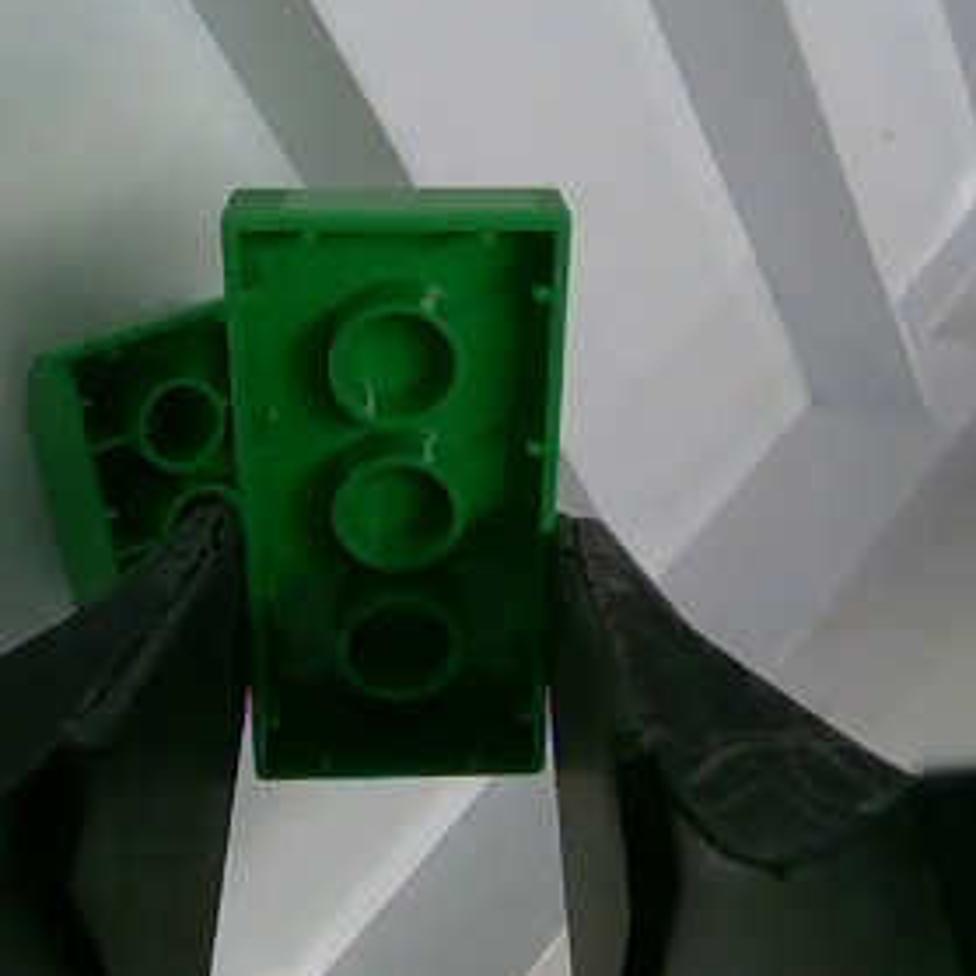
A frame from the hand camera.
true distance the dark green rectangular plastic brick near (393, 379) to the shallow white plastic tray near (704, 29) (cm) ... 14.8
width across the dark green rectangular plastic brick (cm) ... 3.1
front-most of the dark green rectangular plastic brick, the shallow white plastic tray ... dark green rectangular plastic brick
